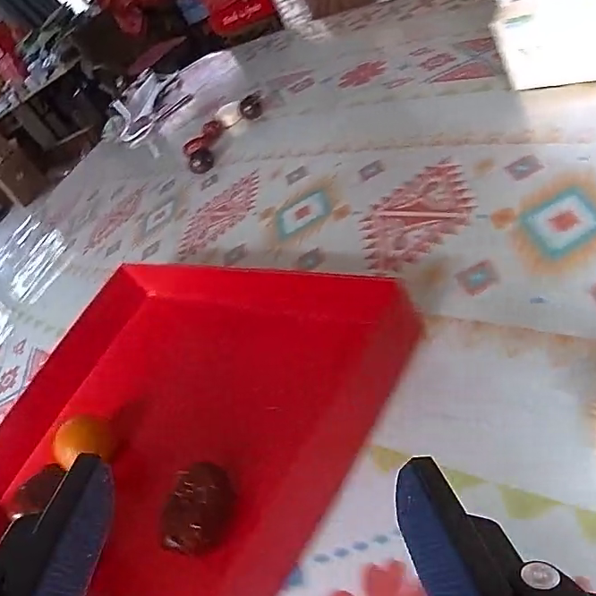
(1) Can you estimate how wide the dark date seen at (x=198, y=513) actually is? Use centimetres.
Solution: Around 2.8 centimetres, I'd say.
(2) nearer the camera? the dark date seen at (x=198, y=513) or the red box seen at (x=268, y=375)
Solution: The dark date is closest.
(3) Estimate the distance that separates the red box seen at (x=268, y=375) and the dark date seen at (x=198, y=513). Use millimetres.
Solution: I get 87 millimetres.
